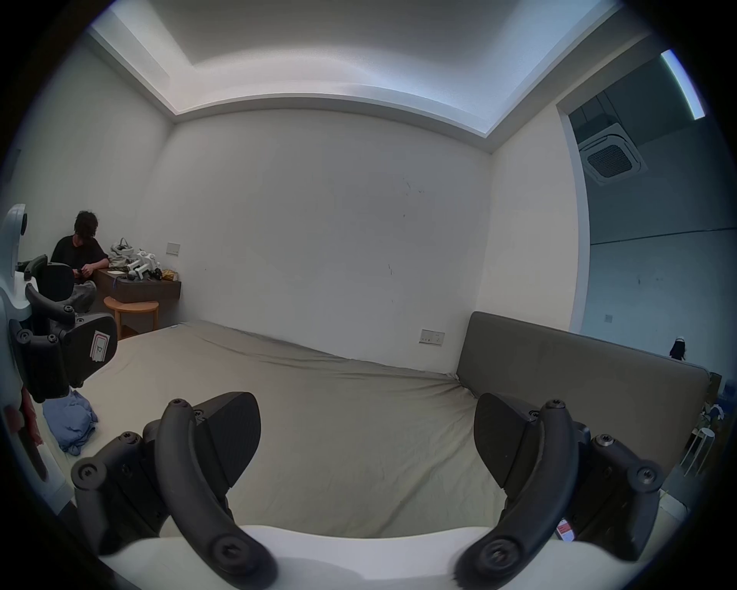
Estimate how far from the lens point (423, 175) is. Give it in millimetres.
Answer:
Approx. 1423mm
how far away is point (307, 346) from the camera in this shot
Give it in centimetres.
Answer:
Approx. 143.7cm
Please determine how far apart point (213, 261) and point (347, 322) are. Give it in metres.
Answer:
Approx. 1.123m
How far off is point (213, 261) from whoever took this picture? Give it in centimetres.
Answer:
Approx. 136.6cm
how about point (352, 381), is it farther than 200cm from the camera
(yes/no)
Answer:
No
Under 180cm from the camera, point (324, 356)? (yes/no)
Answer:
Yes
